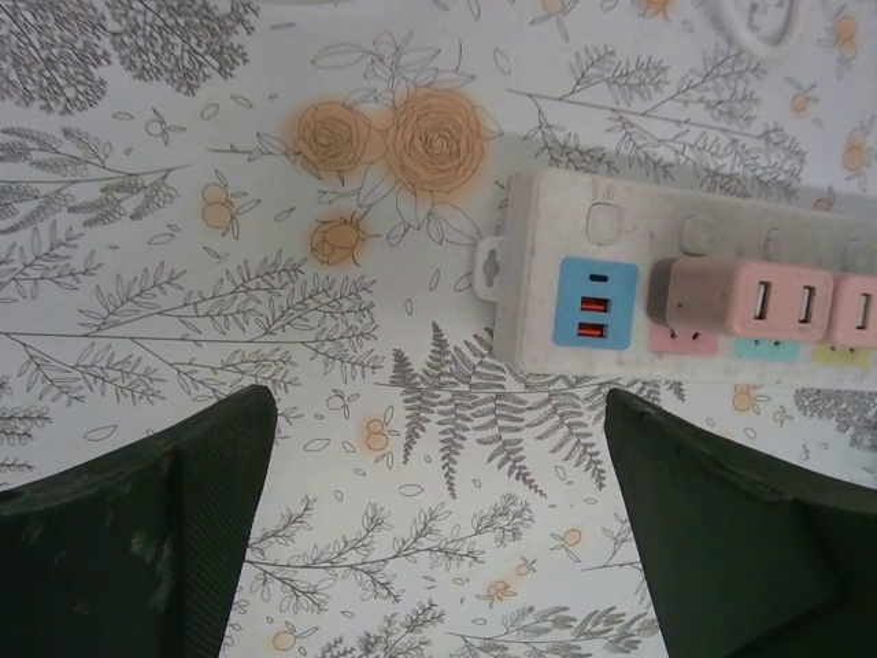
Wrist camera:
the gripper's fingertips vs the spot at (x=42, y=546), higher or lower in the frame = higher
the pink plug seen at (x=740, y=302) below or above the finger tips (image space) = above
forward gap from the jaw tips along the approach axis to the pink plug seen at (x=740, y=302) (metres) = 0.04
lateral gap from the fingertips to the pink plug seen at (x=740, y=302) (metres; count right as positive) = +0.10
